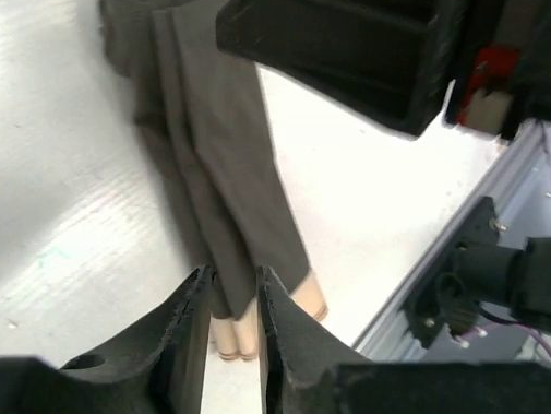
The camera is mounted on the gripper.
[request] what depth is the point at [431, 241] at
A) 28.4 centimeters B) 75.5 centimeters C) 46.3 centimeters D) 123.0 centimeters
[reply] C) 46.3 centimeters
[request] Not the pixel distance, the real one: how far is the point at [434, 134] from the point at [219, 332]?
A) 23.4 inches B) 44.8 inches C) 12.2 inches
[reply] C) 12.2 inches
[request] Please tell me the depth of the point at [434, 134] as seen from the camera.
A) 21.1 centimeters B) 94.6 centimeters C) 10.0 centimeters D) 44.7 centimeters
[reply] D) 44.7 centimeters
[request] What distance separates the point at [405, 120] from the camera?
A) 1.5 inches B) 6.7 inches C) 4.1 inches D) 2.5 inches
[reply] C) 4.1 inches
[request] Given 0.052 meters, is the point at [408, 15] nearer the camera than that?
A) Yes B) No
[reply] B) No
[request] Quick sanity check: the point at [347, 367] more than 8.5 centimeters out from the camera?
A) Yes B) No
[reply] B) No
